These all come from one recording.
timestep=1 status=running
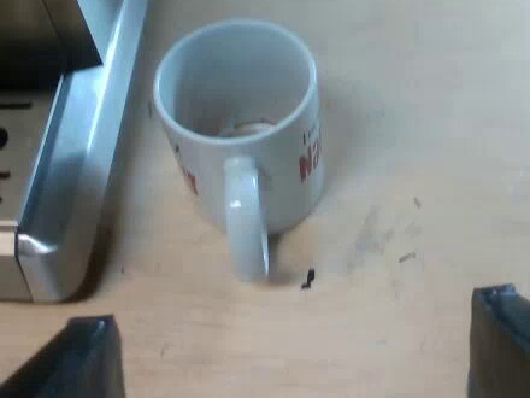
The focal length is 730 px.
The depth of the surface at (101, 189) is 41.7 centimeters.
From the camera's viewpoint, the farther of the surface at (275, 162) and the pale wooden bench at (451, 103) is the pale wooden bench at (451, 103).
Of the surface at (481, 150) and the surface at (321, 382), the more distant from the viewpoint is the surface at (481, 150).
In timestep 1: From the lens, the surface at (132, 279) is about 41.7 centimeters away.
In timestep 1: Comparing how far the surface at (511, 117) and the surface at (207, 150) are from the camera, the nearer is the surface at (207, 150).
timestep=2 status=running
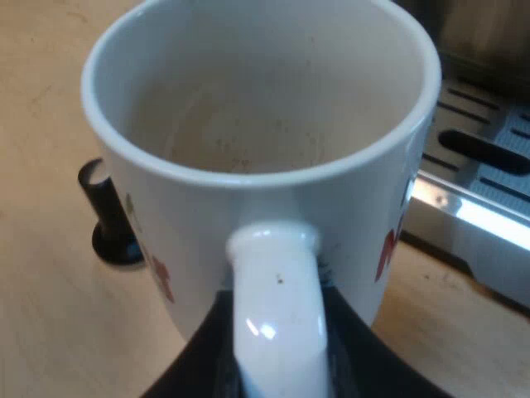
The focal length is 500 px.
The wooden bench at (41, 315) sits 32.4 centimeters from the camera.
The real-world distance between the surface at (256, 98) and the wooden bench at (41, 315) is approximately 23.5 centimeters.
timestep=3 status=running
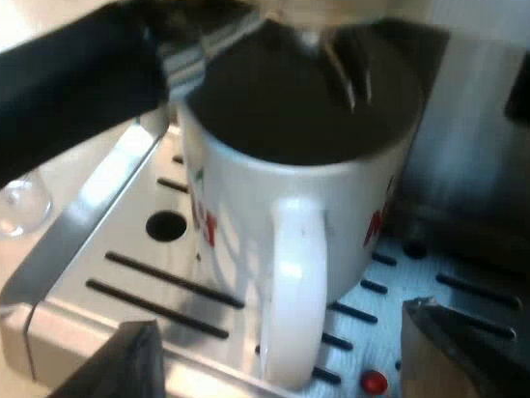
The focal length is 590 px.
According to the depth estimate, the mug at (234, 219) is 20.1 centimeters from the camera.
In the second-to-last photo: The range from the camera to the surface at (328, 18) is 14.6 centimeters.
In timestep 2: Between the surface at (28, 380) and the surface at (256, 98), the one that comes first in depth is the surface at (256, 98).
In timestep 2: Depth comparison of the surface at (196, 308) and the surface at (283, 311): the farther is the surface at (196, 308).
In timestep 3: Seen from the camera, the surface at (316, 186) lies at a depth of 17.6 centimeters.
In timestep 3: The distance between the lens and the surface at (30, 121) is 12.2 centimeters.
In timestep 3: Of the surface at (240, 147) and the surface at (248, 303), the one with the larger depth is the surface at (248, 303).
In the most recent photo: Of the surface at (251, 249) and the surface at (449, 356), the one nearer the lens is the surface at (449, 356).
